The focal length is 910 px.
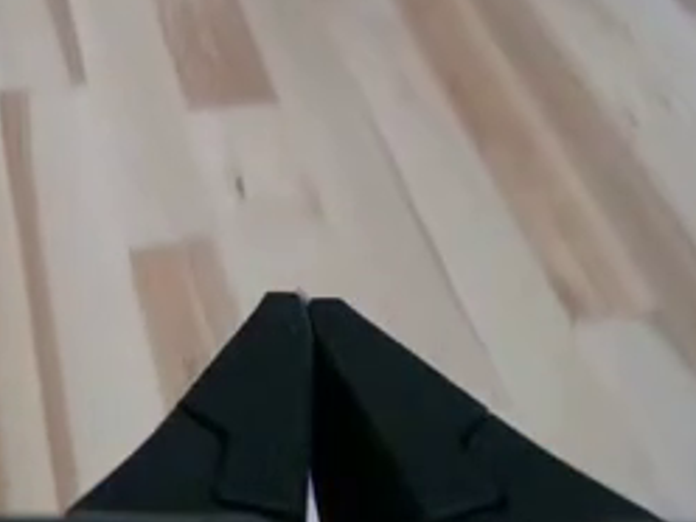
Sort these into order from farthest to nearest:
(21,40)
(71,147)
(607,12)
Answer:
(607,12)
(21,40)
(71,147)

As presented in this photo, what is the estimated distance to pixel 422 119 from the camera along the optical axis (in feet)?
1.510

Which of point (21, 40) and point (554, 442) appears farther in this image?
point (21, 40)

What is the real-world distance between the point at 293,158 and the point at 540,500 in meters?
0.370

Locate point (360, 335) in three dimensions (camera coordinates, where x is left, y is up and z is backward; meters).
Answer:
(-0.001, -0.008, -0.096)

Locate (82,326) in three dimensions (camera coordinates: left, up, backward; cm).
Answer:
(10.5, -2.6, -35.3)

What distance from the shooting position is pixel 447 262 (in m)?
0.411

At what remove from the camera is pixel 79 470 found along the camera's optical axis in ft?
1.054

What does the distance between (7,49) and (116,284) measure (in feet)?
0.492

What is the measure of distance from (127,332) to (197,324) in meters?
0.028

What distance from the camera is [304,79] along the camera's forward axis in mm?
459

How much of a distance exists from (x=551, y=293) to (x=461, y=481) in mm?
356

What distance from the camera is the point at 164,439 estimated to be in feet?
0.231

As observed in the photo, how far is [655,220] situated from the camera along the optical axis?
0.453 meters

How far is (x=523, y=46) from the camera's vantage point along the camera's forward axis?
0.511m

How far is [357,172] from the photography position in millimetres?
431

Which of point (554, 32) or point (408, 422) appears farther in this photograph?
point (554, 32)

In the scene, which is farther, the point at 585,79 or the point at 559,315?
the point at 585,79

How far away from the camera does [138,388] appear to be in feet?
1.127

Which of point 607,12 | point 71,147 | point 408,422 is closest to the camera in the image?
point 408,422

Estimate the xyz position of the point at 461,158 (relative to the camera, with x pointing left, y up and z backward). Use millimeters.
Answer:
(-53, 50, -450)

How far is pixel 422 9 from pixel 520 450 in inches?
18.36

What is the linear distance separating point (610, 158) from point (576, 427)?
15.4 cm
